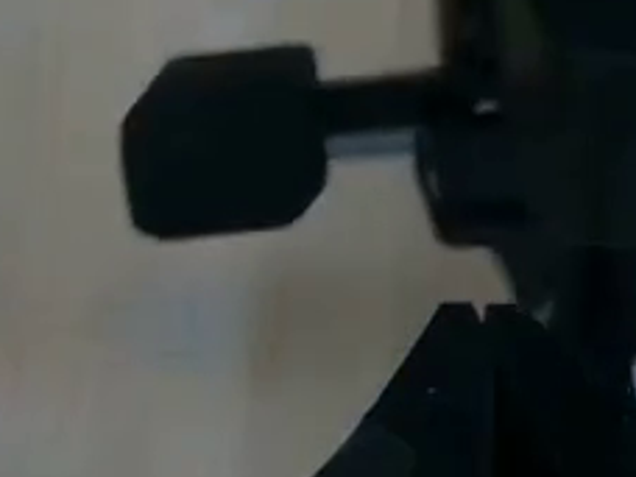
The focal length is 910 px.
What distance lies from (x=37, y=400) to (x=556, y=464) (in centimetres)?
23.7

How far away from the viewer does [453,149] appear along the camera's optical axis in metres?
0.184

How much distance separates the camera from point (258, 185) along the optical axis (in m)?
0.179

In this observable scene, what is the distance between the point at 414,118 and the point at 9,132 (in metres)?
0.171

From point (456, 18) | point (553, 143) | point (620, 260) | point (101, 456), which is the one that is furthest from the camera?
point (101, 456)

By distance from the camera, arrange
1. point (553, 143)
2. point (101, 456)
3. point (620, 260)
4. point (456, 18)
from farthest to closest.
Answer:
1. point (101, 456)
2. point (620, 260)
3. point (456, 18)
4. point (553, 143)

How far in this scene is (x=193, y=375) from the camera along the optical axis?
0.285 meters

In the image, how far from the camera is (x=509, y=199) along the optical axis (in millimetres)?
184

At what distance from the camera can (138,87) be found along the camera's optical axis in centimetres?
31.2

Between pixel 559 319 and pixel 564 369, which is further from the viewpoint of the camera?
pixel 559 319

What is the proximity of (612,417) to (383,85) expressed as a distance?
122 millimetres

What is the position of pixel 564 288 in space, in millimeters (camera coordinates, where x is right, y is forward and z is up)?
(55, 200, -11)

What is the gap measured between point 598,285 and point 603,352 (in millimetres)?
19

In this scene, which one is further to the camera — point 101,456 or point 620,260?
point 101,456

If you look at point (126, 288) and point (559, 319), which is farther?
point (126, 288)

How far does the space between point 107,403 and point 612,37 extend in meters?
0.208

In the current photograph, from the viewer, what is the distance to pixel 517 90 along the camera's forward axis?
13.8 centimetres

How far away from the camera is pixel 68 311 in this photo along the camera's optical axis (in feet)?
0.951

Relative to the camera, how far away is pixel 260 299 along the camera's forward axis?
0.292 metres

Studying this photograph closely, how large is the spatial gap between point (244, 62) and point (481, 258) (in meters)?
0.138

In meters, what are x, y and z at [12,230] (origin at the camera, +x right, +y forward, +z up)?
(-0.096, 0.297, 0.003)

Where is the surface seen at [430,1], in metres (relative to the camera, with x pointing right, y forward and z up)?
(0.042, 0.324, 0.086)

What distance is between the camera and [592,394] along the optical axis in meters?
0.080
